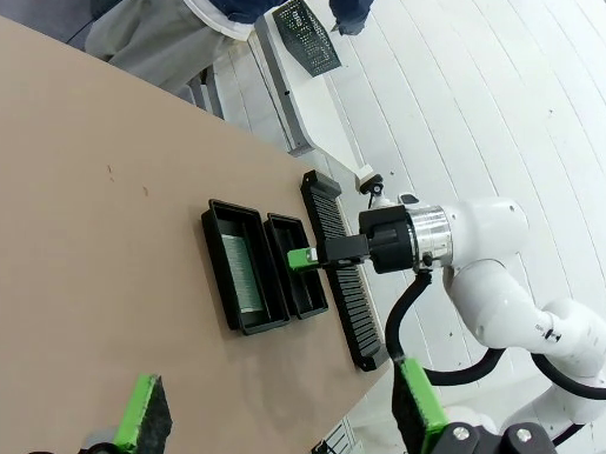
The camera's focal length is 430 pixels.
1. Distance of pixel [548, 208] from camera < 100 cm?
no
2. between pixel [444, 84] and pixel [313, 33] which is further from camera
It would be pixel [444, 84].
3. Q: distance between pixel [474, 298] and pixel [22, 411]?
That's roughly 52 cm.
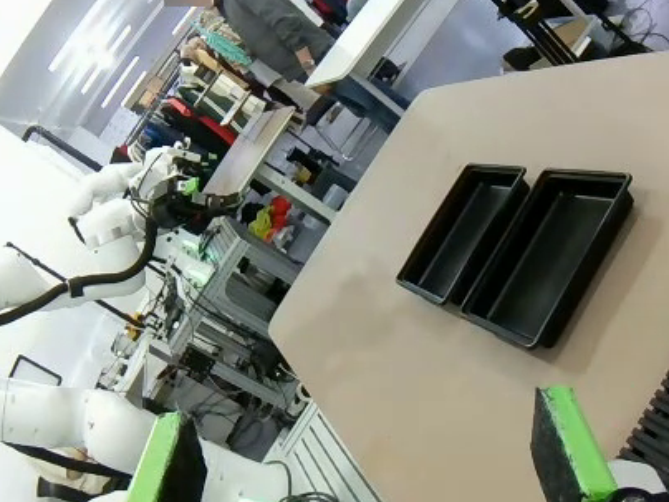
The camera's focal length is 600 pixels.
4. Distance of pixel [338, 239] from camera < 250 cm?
yes
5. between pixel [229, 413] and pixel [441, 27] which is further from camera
It would be pixel [441, 27].
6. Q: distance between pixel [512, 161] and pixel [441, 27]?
That's roughly 384 cm.
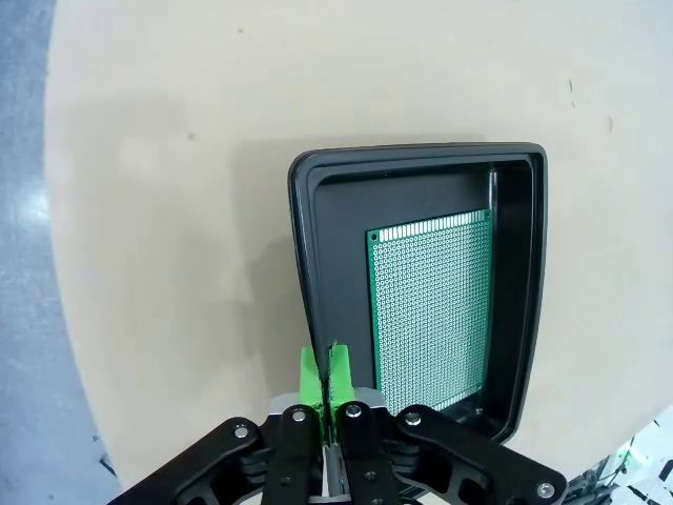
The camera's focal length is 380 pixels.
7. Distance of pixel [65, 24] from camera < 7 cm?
no
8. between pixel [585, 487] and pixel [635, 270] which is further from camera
It would be pixel [585, 487].
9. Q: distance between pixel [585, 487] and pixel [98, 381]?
That's roughly 97 cm.
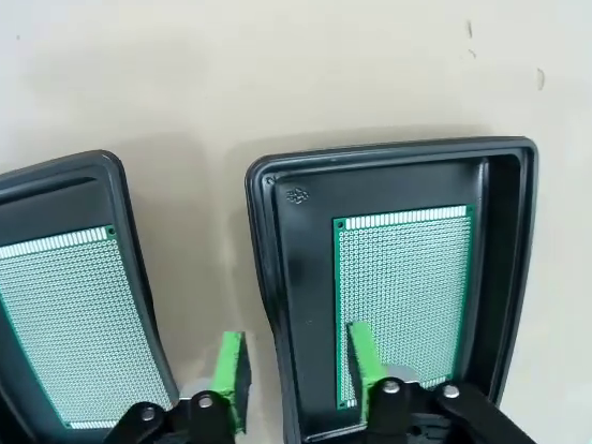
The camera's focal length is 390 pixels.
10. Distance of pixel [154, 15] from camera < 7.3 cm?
no
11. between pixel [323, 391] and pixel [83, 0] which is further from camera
It would be pixel [323, 391].
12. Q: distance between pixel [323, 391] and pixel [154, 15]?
That's roughly 21 cm.
